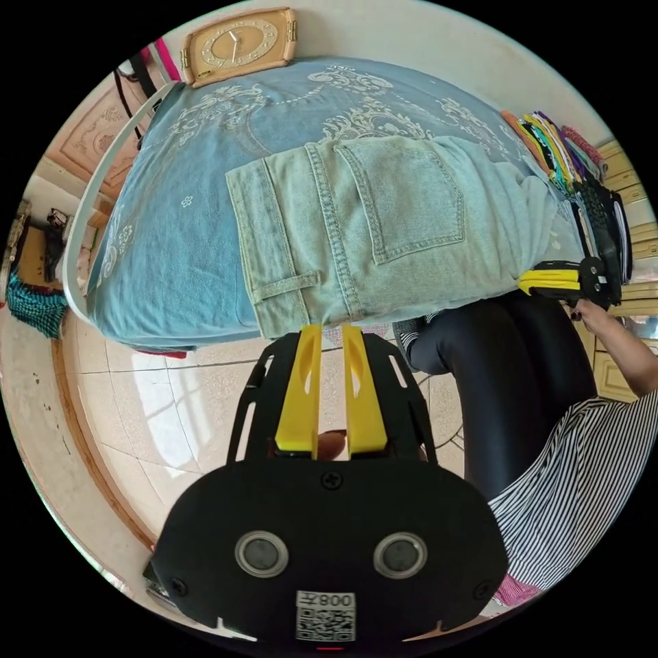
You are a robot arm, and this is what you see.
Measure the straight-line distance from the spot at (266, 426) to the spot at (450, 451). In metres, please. 1.043
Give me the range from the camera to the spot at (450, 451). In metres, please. 0.724
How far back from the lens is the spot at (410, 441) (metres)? 0.061
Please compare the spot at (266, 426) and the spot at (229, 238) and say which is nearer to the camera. spot at (266, 426)
